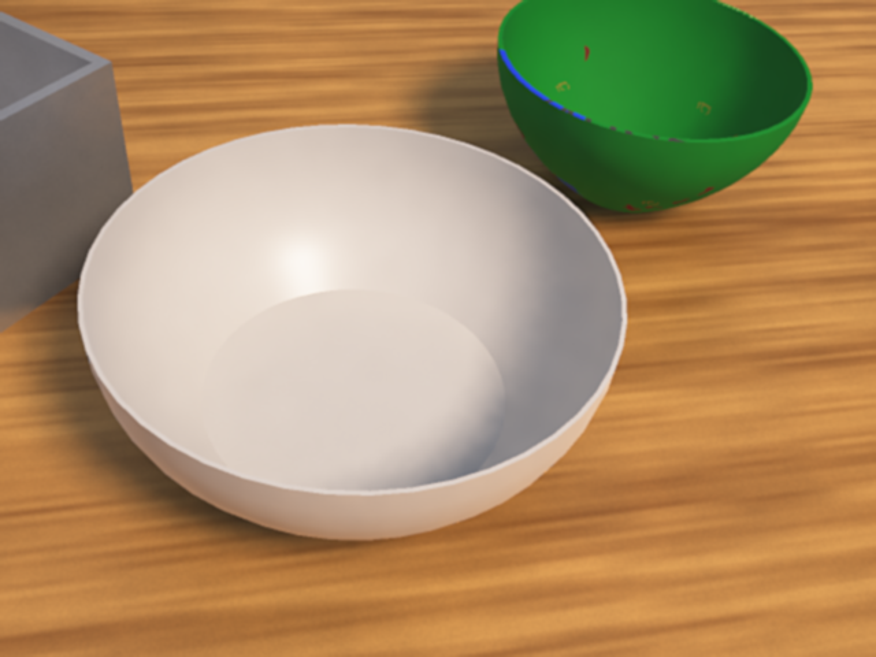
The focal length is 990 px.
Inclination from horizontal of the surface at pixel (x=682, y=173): 73 degrees
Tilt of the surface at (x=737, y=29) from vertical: 8 degrees
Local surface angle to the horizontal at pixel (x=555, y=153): 64 degrees
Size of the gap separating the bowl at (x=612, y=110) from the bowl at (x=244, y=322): 3.1 cm
